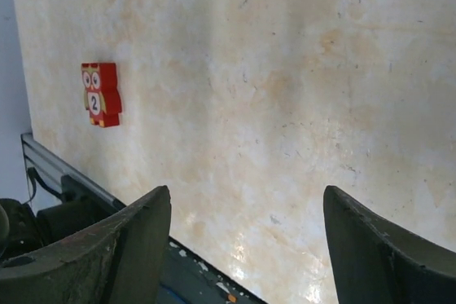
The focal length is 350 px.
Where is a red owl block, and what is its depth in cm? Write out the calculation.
Pixel: (99, 73)
Opposite edges: (98, 63), (106, 127)
Size in pixels = sqrt((106 - 98)**2 + (127 - 63)**2) = 64 px
Real size ~ 6.9 cm
Distance from the camera = focal length * real size / size in pixels = 350 * 6.9 / 64 = 37.7 cm
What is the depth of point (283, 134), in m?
0.242
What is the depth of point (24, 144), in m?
0.669
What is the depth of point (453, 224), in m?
0.178
